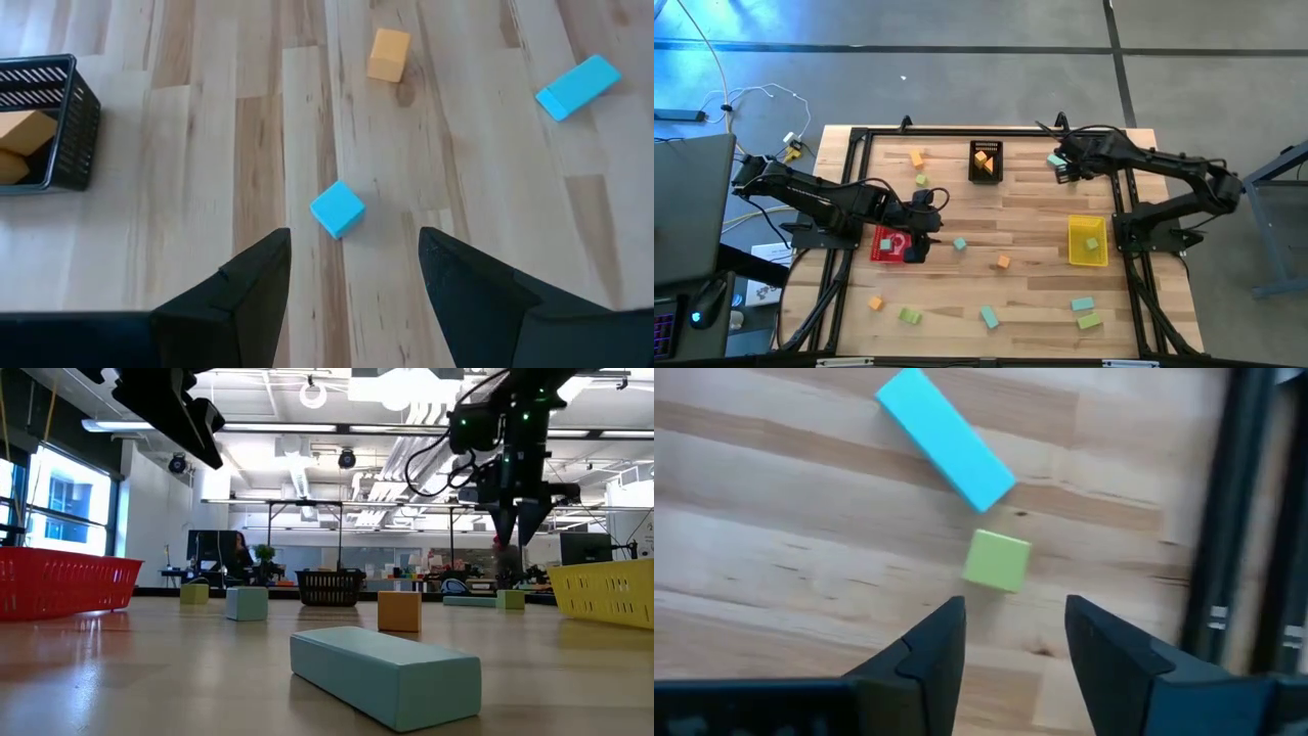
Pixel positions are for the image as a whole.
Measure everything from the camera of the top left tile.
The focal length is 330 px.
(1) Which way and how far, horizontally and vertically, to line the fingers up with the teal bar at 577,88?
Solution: right 194mm, up 40mm
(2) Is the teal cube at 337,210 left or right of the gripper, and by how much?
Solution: left 5mm
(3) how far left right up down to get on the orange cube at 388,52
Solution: right 38mm, up 67mm
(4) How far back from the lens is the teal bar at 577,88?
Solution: 270mm
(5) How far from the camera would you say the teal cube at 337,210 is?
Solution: 240mm
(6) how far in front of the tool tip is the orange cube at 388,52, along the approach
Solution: 198mm
